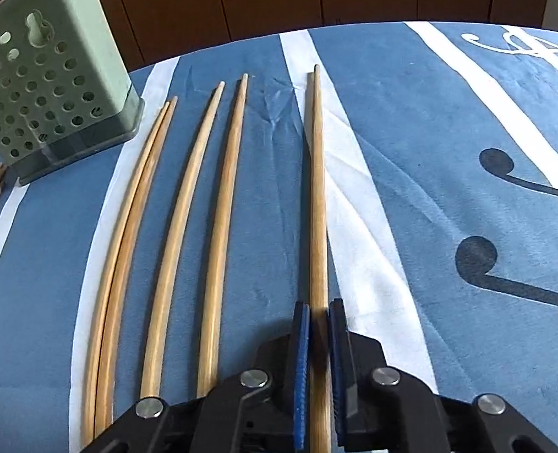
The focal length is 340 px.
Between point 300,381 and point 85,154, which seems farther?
point 85,154

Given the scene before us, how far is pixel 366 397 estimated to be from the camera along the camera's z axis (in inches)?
2.91

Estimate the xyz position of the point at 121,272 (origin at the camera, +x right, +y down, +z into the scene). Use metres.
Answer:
(-0.077, 0.022, 0.153)

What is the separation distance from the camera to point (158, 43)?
1.164m

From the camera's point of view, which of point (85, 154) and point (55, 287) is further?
point (85, 154)

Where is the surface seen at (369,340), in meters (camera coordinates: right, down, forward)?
(0.026, 0.034, 0.095)

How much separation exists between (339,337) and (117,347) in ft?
0.331

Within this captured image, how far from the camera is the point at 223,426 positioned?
63 millimetres

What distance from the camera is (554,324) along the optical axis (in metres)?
0.102

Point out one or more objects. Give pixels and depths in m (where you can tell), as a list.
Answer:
- utensil holder (40, 88)
- bench (512, 101): 0.191 m

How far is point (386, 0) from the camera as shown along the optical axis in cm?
109.2

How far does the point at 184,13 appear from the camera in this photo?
3.553 feet

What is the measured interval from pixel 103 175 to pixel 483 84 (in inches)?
11.12

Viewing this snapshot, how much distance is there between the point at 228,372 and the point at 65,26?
0.685 ft

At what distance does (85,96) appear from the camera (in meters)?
0.195

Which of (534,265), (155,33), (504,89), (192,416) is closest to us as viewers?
(192,416)

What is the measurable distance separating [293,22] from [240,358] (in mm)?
1346

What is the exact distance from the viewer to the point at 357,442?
0.065 meters
